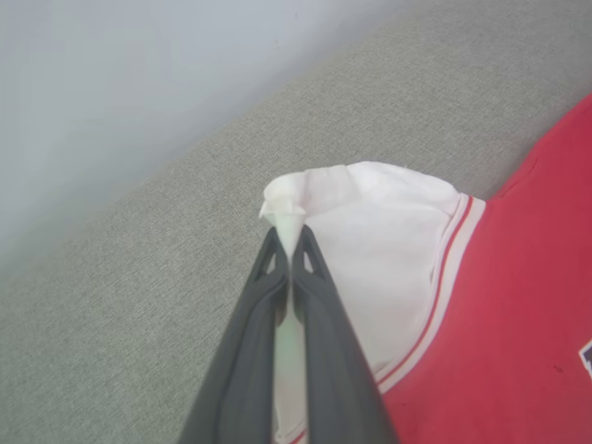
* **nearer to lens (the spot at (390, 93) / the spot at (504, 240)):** the spot at (504, 240)
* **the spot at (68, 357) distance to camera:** 0.207 m
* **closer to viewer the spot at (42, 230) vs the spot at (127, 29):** the spot at (127, 29)
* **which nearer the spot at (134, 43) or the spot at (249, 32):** the spot at (134, 43)
